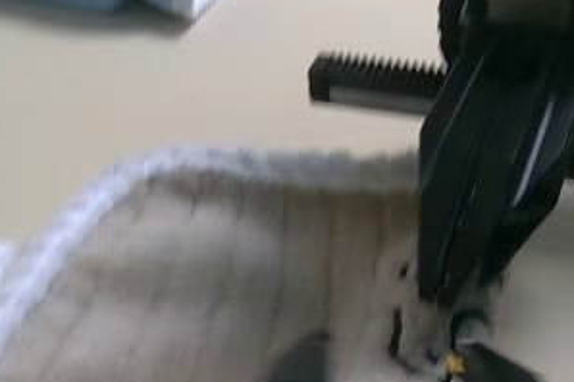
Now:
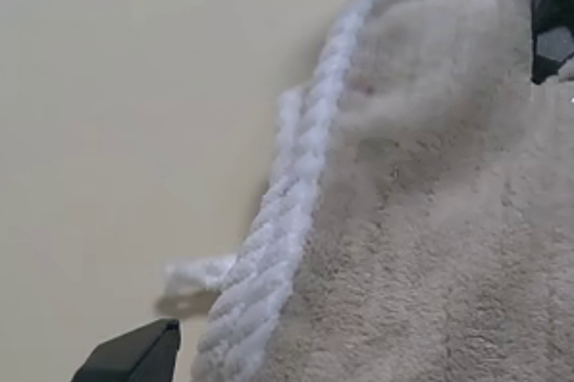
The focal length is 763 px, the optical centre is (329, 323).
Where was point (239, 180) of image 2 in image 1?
out of view
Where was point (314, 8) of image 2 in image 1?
[35, 118]
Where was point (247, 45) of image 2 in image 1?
out of view
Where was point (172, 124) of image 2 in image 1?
out of view
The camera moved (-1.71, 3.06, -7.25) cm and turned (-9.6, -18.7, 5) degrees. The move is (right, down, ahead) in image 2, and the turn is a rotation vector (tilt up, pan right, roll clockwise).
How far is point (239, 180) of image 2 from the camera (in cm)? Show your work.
Match in image 1: out of view, so can't triangulate
Depth ≈ 29.0 cm
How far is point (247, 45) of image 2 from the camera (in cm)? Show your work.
Match in image 1: out of view, so can't triangulate
Depth ≈ 34.4 cm
